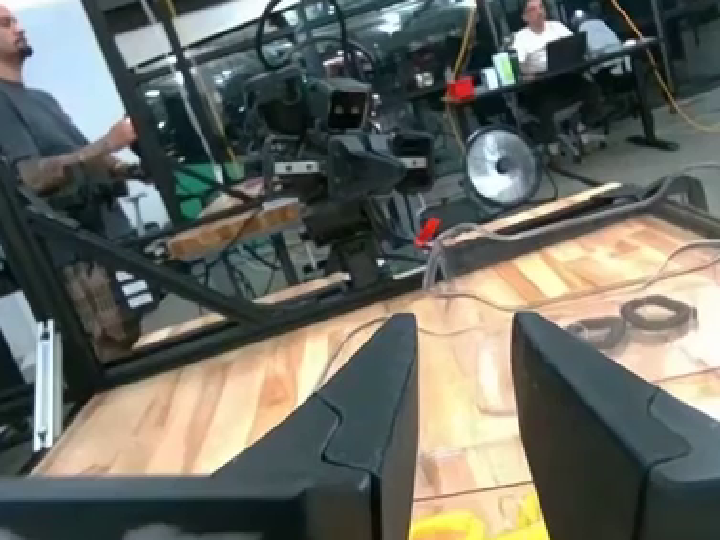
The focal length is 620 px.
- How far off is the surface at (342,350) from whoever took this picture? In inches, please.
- 26.5 inches
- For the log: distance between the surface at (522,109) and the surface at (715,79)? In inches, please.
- 61.7 inches
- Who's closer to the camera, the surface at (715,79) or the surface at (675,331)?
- the surface at (675,331)
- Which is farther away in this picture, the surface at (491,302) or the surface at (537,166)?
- the surface at (537,166)
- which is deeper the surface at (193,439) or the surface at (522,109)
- the surface at (522,109)
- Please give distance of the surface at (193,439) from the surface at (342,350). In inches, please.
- 6.7 inches
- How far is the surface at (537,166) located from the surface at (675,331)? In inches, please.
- 144.4 inches
